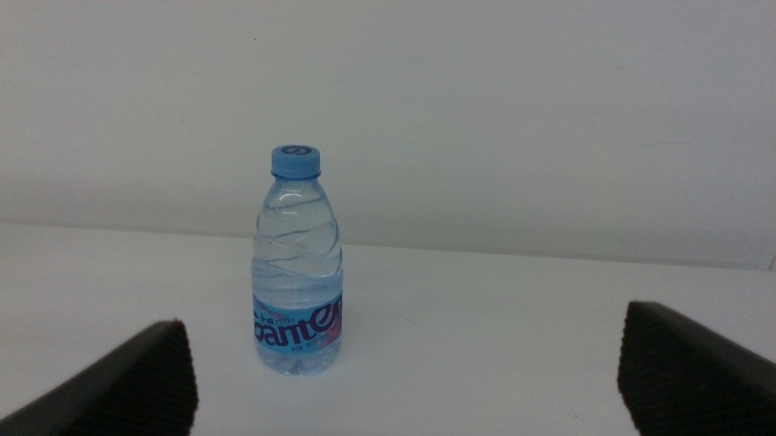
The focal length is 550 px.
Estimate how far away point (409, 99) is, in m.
0.59
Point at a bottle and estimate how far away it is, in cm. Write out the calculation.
Pixel: (297, 252)
Edges: (297, 145), (297, 373)
Apparent span = 373 - 145 = 228 px
Real span ≈ 16.4 cm
Distance = focal length · real span / apparent span = 550 · 16.4 / 228 = 39.6 cm
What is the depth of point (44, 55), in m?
0.58
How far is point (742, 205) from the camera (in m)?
0.63
